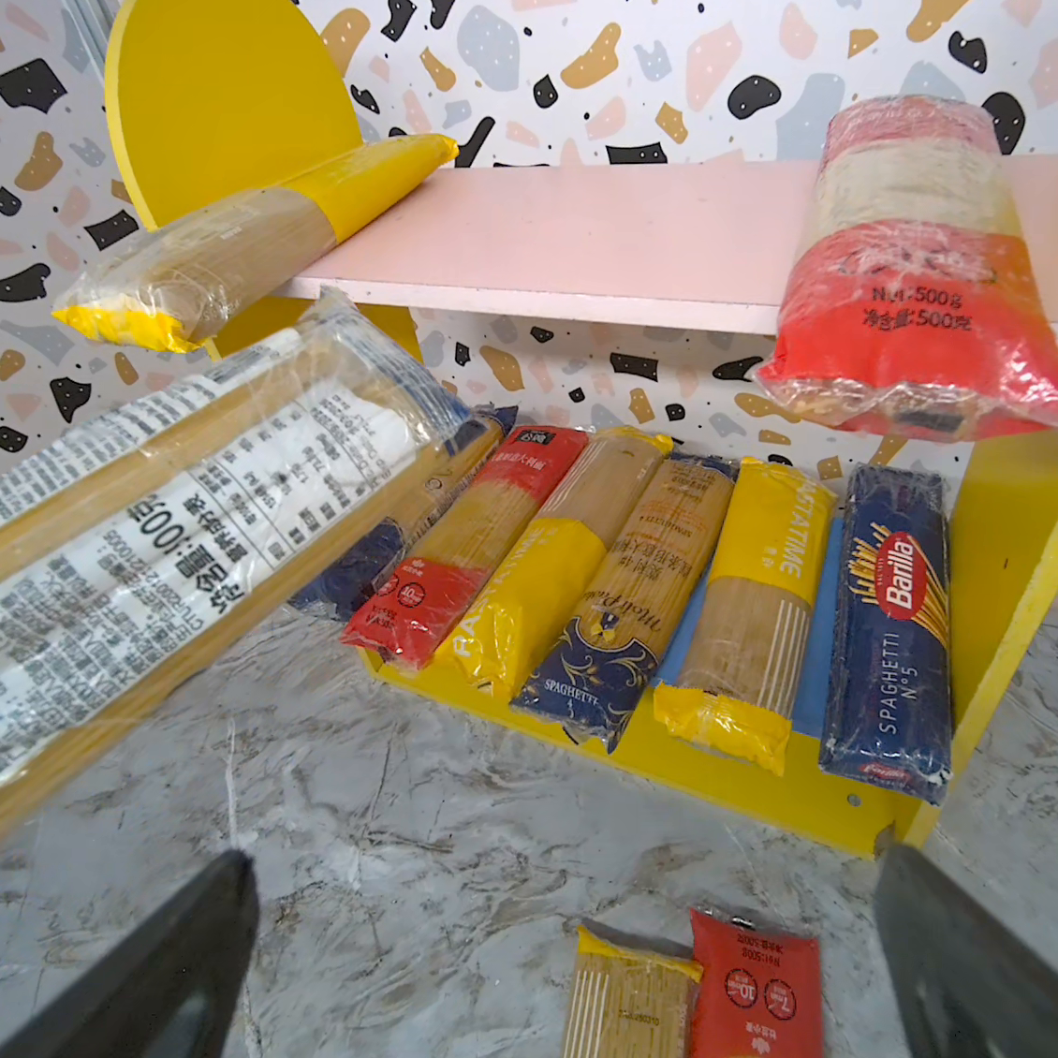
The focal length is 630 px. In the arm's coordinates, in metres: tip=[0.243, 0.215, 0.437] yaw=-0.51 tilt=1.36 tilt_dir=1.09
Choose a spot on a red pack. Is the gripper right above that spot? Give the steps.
Red pack: pixel (760, 1027)
Spot straight below the gripper: below the picture
Error right in the picture ≈ 0.070 m
Error up in the picture ≈ 0.075 m
Picture right, in the arm's axes = (cos(yaw), sin(yaw)) = (cos(-0.51), sin(-0.51)) = (0.873, -0.488)
Picture up, in the arm's axes = (-sin(yaw), cos(yaw)) = (0.488, 0.873)
Move = error right × picture right + error up × picture up = 0.070 × (0.873, -0.488) + 0.075 × (0.488, 0.873) = (0.098, 0.031) m
New position = tip + move = (0.243, 0.215) + (0.098, 0.031) = (0.341, 0.246) m
Length of the move = √(0.098² + 0.031²) = 0.103 m
Lined up (within 0.02 m)? 0.103 ≥ 0.02, so no
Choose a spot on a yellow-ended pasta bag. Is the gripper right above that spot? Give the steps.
Yellow-ended pasta bag: pixel (728, 703)
Spot straight below the gripper: below the picture
Error right in the picture ≈ 0.071 m
Error up in the picture ≈ 0.191 m
Picture right, in the arm's axes = (cos(yaw), sin(yaw)) = (cos(-0.51), sin(-0.51)) = (0.873, -0.488)
Picture up, in the arm's axes = (-sin(yaw), cos(yaw)) = (0.488, 0.873)
Move = error right × picture right + error up × picture up = 0.071 × (0.873, -0.488) + 0.191 × (0.488, 0.873) = (0.155, 0.132) m
New position = tip + move = (0.243, 0.215) + (0.155, 0.132) = (0.398, 0.347) m
Length of the move = √(0.155² + 0.132²) = 0.204 m
Lined up (within 0.02 m)? 0.204 ≥ 0.02, so no
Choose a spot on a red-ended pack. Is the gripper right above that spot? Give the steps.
Red-ended pack: pixel (916, 341)
Spot straight below the gripper: below the picture
Error right in the picture ≈ 0.101 m
Error up in the picture ≈ 0.122 m
Picture right, in the arm's axes = (cos(yaw), sin(yaw)) = (cos(-0.51), sin(-0.51)) = (0.873, -0.488)
Picture up, in the arm's axes = (-sin(yaw), cos(yaw)) = (0.488, 0.873)
Move = error right × picture right + error up × picture up = 0.101 × (0.873, -0.488) + 0.122 × (0.488, 0.873) = (0.148, 0.057) m
New position = tip + move = (0.243, 0.215) + (0.148, 0.057) = (0.391, 0.272) m
Length of the move = √(0.148² + 0.057²) = 0.159 m
Lined up (within 0.02 m)? 0.159 ≥ 0.02, so no
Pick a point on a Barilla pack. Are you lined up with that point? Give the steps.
Barilla pack: pixel (885, 746)
Spot straight below the gripper: below the picture
Error right in the picture ≈ 0.150 m
Error up in the picture ≈ 0.156 m
Picture right, in the arm's axes = (cos(yaw), sin(yaw)) = (cos(-0.51), sin(-0.51)) = (0.873, -0.488)
Picture up, in the arm's axes = (-sin(yaw), cos(yaw)) = (0.488, 0.873)
Move = error right × picture right + error up × picture up = 0.150 × (0.873, -0.488) + 0.156 × (0.488, 0.873) = (0.207, 0.063) m
New position = tip + move = (0.243, 0.215) + (0.207, 0.063) = (0.450, 0.278) m
Length of the move = √(0.207² + 0.063²) = 0.216 m
Lined up (within 0.02 m)? 0.216 ≥ 0.02, so no
